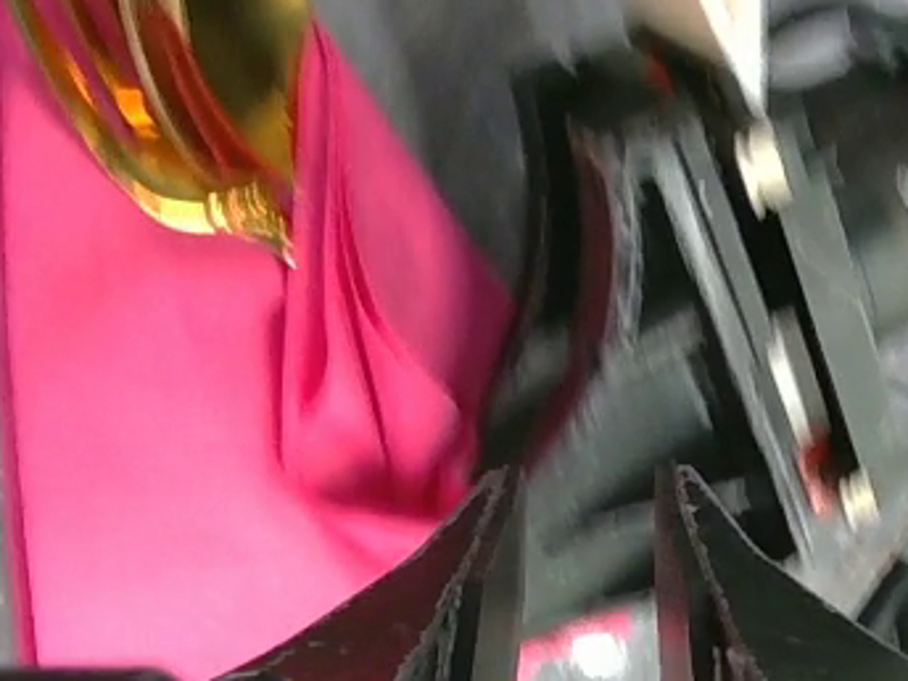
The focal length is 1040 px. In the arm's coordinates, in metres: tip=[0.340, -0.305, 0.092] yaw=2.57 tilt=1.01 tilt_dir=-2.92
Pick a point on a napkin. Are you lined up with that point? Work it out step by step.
Napkin: pixel (241, 431)
Going straight down, the gripper lands at: (282, 396)
Gap right in the picture ≈ -0.008 m
Gap up in the picture ≈ -0.005 m
Picture right, in the arm's axes = (cos(yaw), sin(yaw)) = (cos(2.57), sin(2.57)) = (-0.841, 0.541)
Picture up, in the arm's axes = (-sin(yaw), cos(yaw)) = (-0.541, -0.841)
Move = gap right × picture right + gap up × picture up = -0.008 × (-0.841, 0.541) + (-0.005) × (-0.541, -0.841) = (0.009, 0.000) m
Target = tip + move = (0.340, -0.305) + (0.009, 0.000) = (0.349, -0.305) m
Length of the move = √(0.009² + 0.000²) = 0.009 m
Lined up (within 0.02 m)? 0.009 < 0.02, so yes
